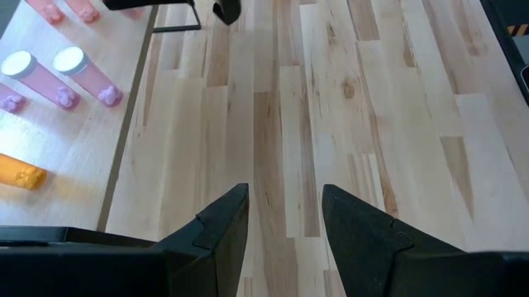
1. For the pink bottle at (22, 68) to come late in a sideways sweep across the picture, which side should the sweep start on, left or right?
right
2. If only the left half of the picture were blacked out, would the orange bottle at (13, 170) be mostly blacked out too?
yes
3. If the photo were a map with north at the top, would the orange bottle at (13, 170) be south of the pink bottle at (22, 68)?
yes
